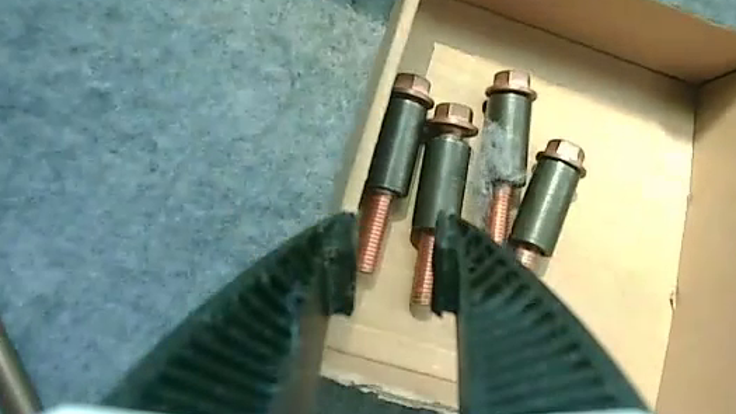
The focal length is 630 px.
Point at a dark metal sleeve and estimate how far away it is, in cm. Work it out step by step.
Pixel: (391, 170)
Opposite edges: (386, 190), (409, 100)
Size in pixels = sqrt((409 - 386)^2 + (190 - 100)^2) = 93 px
Actual size: about 3.5 cm
Depth = focal length * actual size / size in pixels = 630 * 3.5 / 93 = 23.7 cm
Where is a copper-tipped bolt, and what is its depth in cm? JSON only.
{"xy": [7, 379], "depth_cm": 19.4}
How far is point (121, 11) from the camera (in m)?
0.238
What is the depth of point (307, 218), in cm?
23.6
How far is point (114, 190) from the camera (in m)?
0.223
